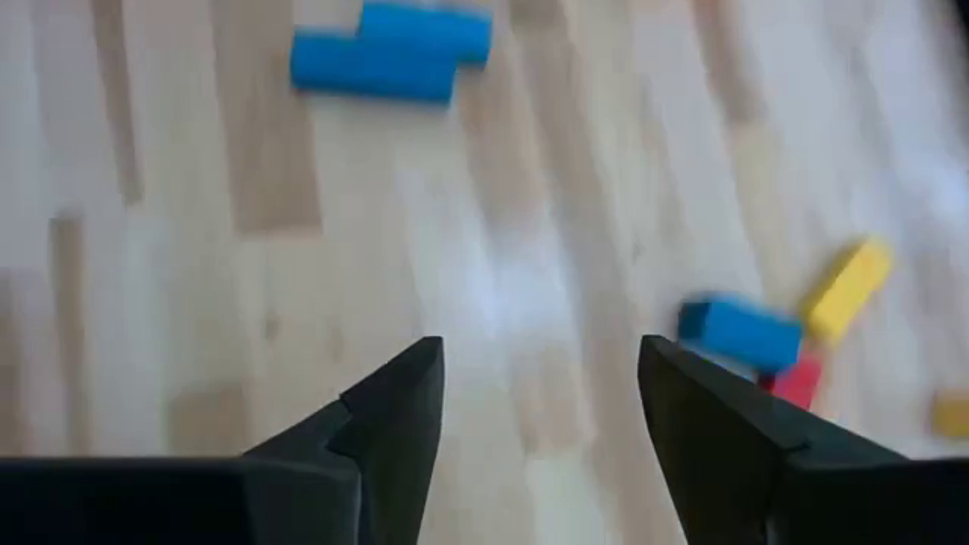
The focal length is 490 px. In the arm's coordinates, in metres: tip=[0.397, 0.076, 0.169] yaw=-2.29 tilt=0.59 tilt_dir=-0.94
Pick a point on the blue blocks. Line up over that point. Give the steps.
Blue blocks: at (391, 52)
Where the gripper would land: (467, 374)
Offset right in the image ≈ -0.049 m
Offset up in the image ≈ 0.180 m
Image right, in the arm's axes = (cos(yaw), sin(yaw)) = (cos(-2.29), sin(-2.29)) = (-0.659, -0.752)
Image up, in the arm's axes = (-sin(yaw), cos(yaw)) = (0.752, -0.659)
Move = offset right · image right + offset up · image up = -0.049 · (-0.659, -0.752) + 0.180 · (0.752, -0.659) = (0.168, -0.082) m
Target = tip + move = (0.397, 0.076) + (0.168, -0.082) = (0.565, -0.006) m
Length of the move = √(0.168² + (-0.082)²) = 0.187 m
Already lined up (within 0.02 m)? 0.187 ≥ 0.02, so no
